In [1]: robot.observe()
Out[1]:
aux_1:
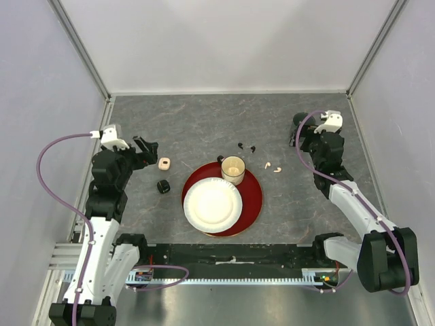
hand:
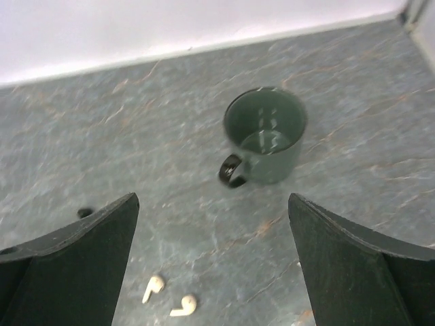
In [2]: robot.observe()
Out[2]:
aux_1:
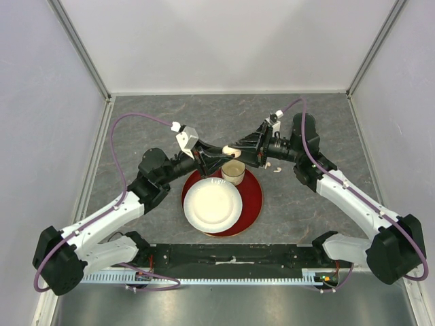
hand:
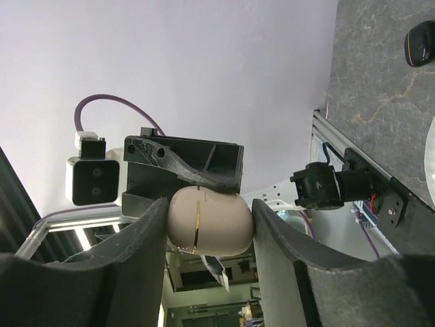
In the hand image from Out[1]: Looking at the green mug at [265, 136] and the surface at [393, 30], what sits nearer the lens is the green mug at [265, 136].
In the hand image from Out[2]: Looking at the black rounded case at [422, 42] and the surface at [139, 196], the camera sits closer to the surface at [139, 196].
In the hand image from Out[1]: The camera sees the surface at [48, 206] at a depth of 15.3 inches.
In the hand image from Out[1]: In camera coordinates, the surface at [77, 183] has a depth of 15.7 inches.
